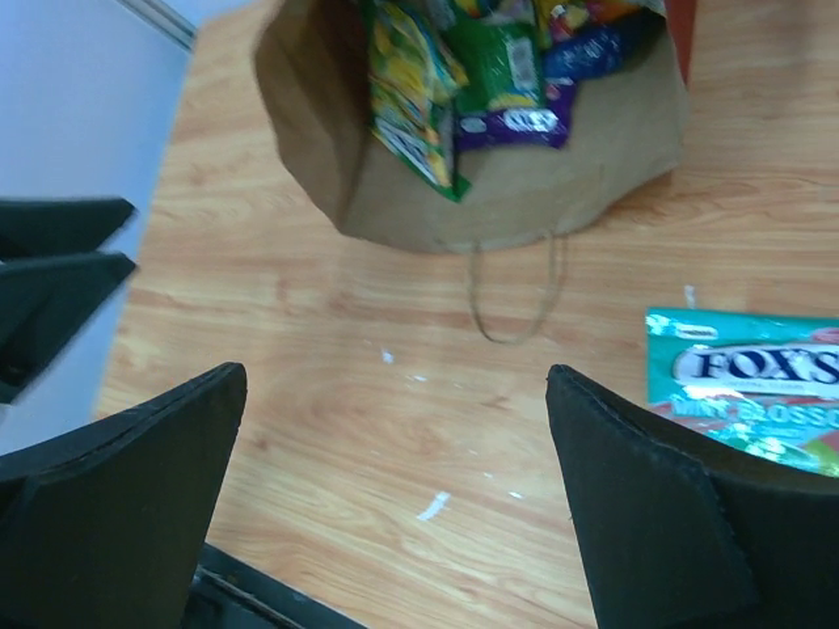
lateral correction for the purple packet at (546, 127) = 4.5 inches right
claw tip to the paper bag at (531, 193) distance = 12.6 inches
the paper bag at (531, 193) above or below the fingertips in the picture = above
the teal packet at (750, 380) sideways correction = 8.2 inches right
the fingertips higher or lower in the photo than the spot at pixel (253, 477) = higher
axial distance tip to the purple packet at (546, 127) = 12.2 inches
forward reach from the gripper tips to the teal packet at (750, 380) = 3.3 inches
